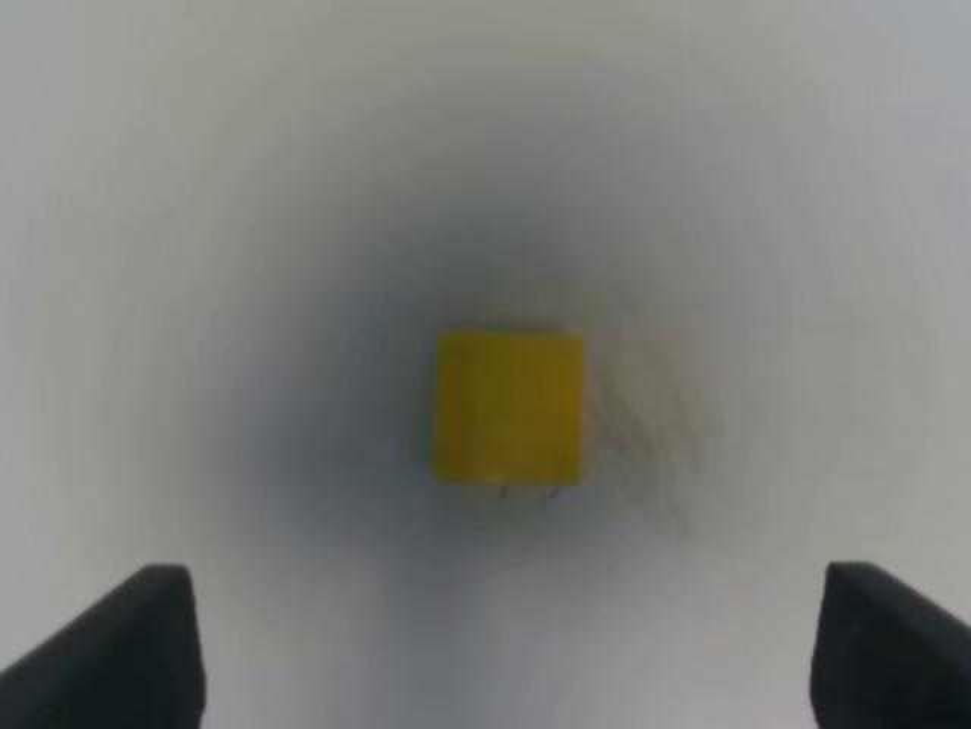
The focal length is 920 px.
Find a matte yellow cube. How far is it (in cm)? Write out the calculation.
Pixel: (510, 388)
Endpoints: (509, 334), (509, 483)
Apparent size = 483 - 334 = 149 px
True size: about 4.1 cm
Depth = focal length * true size / apparent size = 920 * 4.1 / 149 = 25.3 cm
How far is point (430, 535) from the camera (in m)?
0.285
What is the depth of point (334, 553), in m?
0.283
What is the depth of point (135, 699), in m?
0.087
